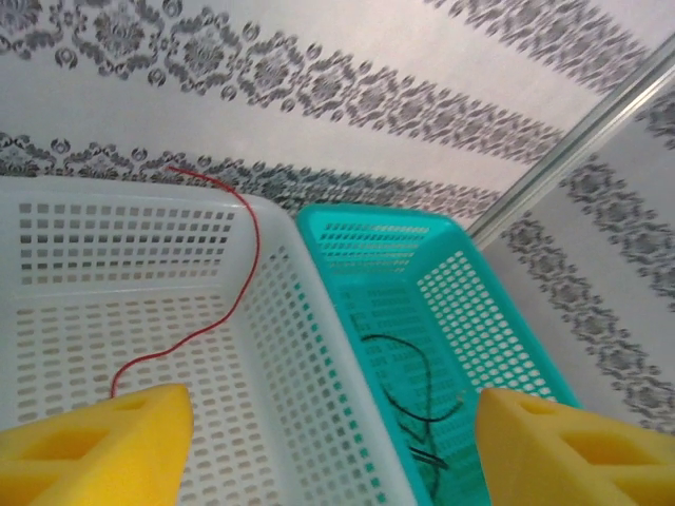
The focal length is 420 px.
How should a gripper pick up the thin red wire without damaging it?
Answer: Close gently on a raised part of the wire and lift slowly so it doesn't get kinked or snagged.
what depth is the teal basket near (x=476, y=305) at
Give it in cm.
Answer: About 52.3 centimetres
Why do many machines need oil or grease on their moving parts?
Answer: Lubrication reduces friction, so the parts wear more slowly and stay cooler.
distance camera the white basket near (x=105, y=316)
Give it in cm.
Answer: About 35.5 centimetres
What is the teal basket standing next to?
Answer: The white basket
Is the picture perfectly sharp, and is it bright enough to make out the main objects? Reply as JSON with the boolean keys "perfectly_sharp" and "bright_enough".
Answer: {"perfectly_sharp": false, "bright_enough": true}
